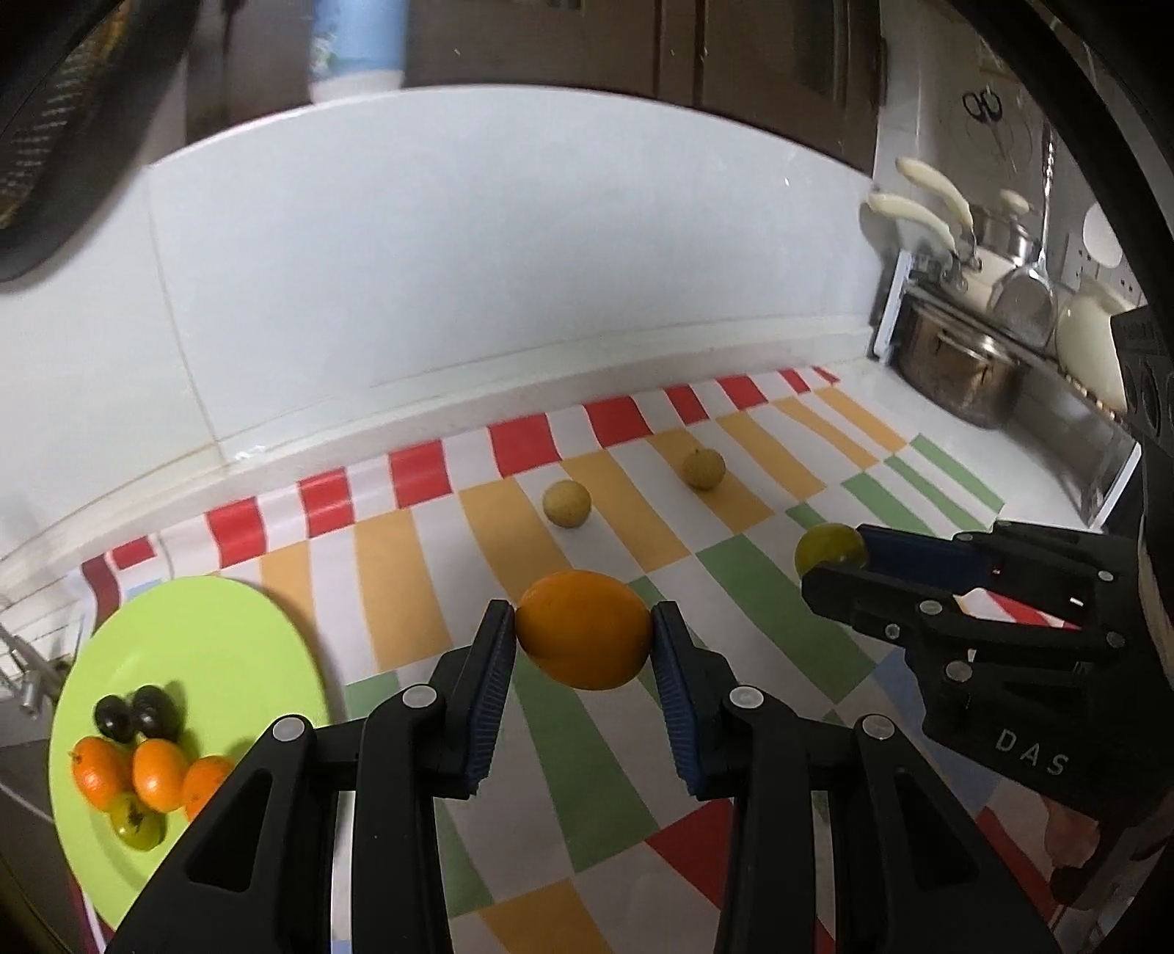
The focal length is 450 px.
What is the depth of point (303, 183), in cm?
16.1
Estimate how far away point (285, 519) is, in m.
0.244
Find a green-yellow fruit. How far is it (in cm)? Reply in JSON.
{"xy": [829, 541], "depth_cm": 14.7}
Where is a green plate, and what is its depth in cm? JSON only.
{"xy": [210, 641], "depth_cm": 16.8}
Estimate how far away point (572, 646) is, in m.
0.106
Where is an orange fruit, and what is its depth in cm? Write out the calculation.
Location: (580, 624)
Edges: (518, 605), (648, 652)
Size in pixels = √((648 − 518)² + (652 − 605)²) = 138 px
True size ≈ 3.6 cm
Depth = focal length × true size / size in pixels = 450 × 3.6 / 138 = 11.7 cm
